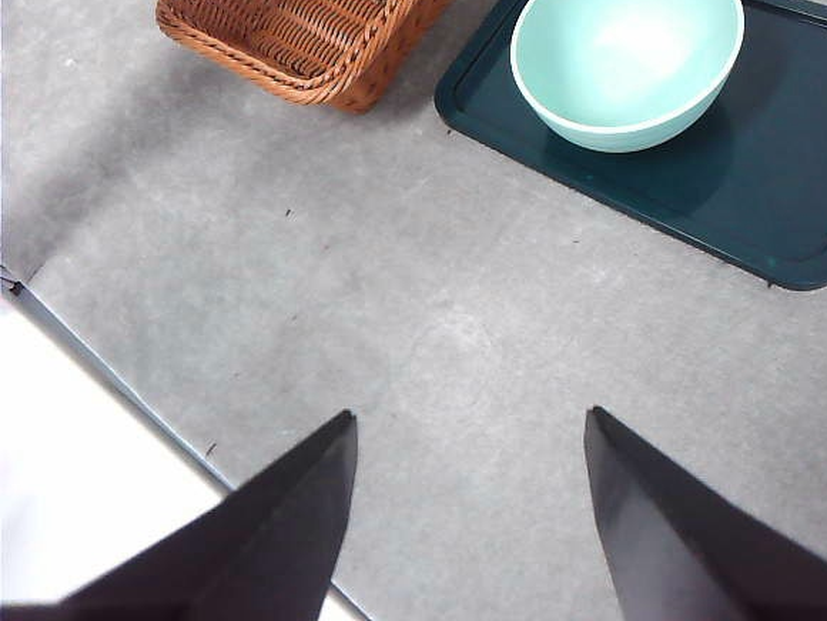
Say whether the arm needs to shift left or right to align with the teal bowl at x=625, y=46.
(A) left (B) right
(B) right

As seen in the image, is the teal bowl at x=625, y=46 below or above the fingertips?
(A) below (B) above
(B) above

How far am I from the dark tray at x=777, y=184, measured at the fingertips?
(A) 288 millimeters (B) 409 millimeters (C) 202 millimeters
(A) 288 millimeters

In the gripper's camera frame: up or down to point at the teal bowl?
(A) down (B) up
(B) up

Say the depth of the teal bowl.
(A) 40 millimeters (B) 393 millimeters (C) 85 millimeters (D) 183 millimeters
(B) 393 millimeters

